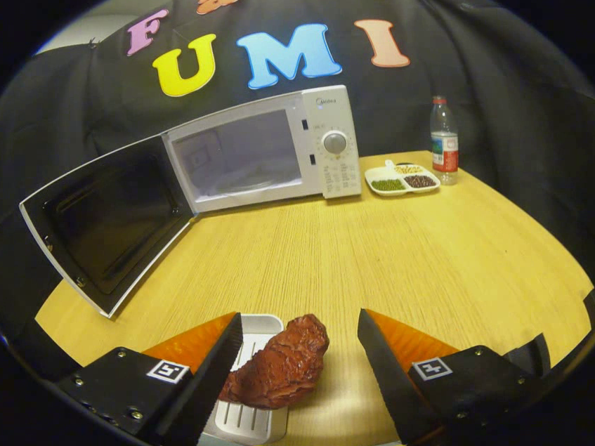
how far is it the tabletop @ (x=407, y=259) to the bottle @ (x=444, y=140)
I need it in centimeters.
29.4 cm.

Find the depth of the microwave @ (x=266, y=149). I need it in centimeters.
41.7 cm.

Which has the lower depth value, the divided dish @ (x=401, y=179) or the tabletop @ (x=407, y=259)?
The tabletop.

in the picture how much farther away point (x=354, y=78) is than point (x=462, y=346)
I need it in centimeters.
47.7 cm.

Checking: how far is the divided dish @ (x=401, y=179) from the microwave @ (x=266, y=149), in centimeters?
29.0 cm.

